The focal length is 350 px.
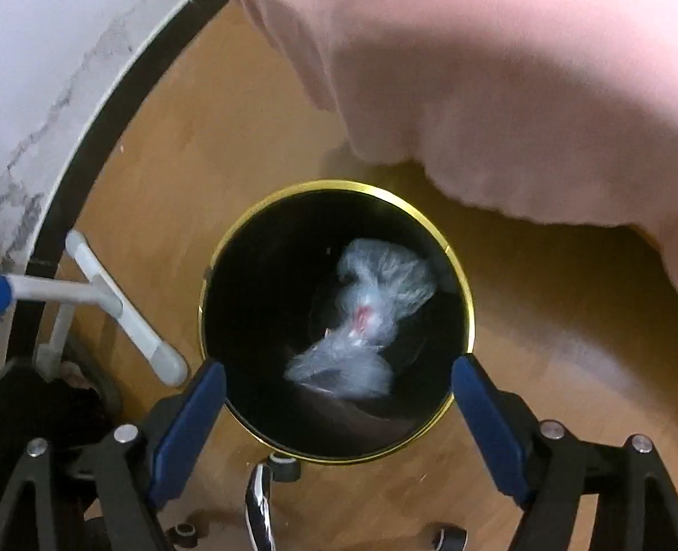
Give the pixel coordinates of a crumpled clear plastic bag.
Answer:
(373, 316)

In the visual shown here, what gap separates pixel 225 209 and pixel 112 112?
441 millimetres

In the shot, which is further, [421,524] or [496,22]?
[421,524]

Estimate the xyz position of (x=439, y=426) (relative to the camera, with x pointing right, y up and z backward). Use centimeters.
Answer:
(14.8, -22.2, -45.9)

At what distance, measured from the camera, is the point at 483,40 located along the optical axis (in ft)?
0.42

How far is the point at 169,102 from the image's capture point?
652mm

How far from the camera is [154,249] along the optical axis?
607 mm

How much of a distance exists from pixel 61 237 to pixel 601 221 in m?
1.04

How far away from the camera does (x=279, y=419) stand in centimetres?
31.2

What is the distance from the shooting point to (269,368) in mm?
387

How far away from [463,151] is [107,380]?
2.529 feet

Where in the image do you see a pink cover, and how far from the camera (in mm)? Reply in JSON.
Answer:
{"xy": [536, 46], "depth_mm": 112}

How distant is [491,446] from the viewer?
8.1cm

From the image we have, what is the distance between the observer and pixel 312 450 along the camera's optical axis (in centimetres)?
26.5

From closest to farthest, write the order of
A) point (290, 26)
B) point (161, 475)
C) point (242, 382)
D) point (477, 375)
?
point (161, 475)
point (477, 375)
point (290, 26)
point (242, 382)

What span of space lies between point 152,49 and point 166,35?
0.05 metres

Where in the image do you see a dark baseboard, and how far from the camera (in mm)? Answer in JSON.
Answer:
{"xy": [75, 176], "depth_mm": 631}

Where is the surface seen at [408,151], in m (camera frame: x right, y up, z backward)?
(0.062, 0.111, -0.291)

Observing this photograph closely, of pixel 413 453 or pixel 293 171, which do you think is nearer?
pixel 413 453

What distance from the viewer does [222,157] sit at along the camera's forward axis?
0.59 m
